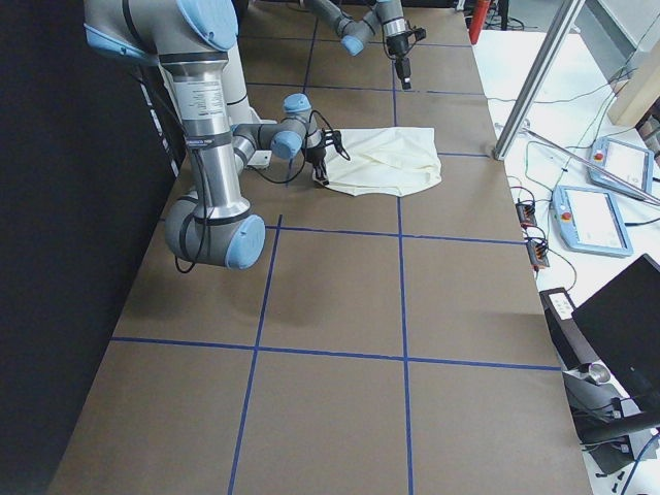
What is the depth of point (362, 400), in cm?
94.9
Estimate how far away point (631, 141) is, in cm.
166.0
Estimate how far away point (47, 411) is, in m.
0.88
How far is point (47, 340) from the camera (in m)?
0.86
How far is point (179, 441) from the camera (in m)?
0.89
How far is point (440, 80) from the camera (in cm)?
175.7
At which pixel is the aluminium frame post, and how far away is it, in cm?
(566, 18), 101.4 cm
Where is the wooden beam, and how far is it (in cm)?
(634, 97), 161.3 cm
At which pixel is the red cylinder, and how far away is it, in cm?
(479, 17), 201.0 cm
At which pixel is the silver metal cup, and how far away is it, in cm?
(599, 373), 106.2 cm
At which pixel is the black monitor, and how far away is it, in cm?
(622, 318), 86.4 cm
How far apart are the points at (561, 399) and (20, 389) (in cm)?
123.2
